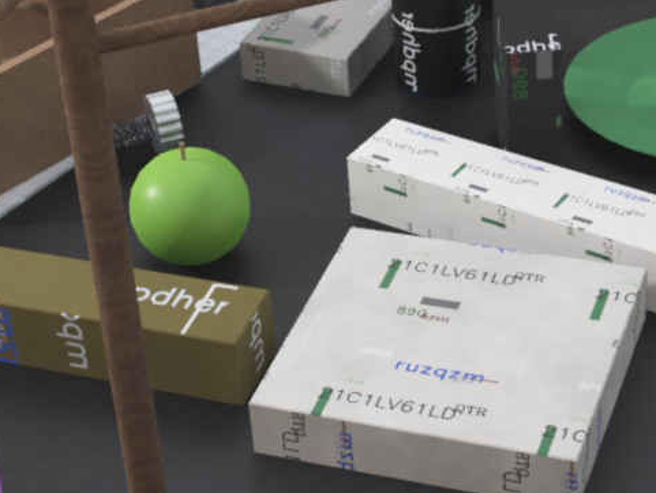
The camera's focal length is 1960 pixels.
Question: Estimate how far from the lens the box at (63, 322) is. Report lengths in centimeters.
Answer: Around 97.7 cm.

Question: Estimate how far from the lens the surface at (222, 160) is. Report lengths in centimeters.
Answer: Around 105.3 cm.

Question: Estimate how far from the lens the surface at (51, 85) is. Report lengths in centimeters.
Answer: Around 113.4 cm.

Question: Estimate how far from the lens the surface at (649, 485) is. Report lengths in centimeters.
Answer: Around 90.1 cm.

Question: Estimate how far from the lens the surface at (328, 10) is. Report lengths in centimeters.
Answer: Around 124.1 cm.

